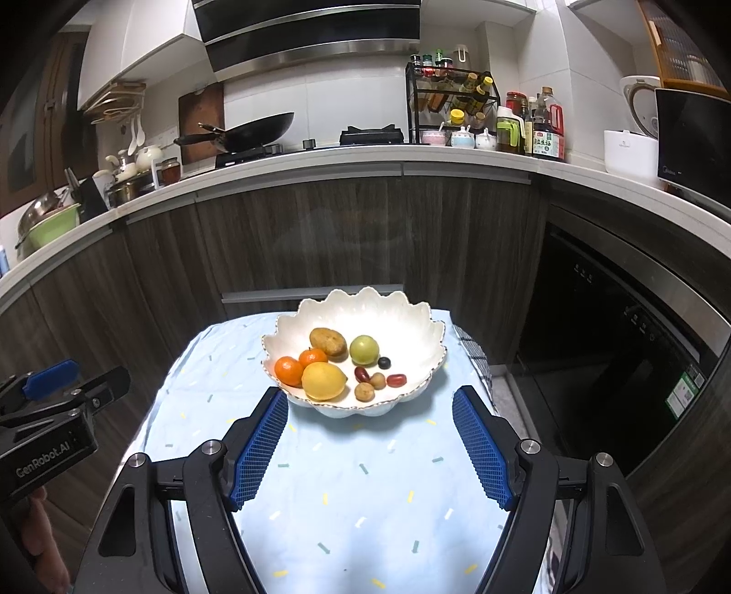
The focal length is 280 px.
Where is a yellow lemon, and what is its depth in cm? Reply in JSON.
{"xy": [323, 380], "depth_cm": 36.9}
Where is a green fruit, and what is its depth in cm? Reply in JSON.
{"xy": [364, 349], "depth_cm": 43.4}
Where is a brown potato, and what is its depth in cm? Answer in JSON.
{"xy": [325, 339], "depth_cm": 46.0}
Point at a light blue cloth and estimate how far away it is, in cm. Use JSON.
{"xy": [407, 518], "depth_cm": 24.3}
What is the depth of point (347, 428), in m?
0.356
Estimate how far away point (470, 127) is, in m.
0.769
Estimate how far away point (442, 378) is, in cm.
41.4
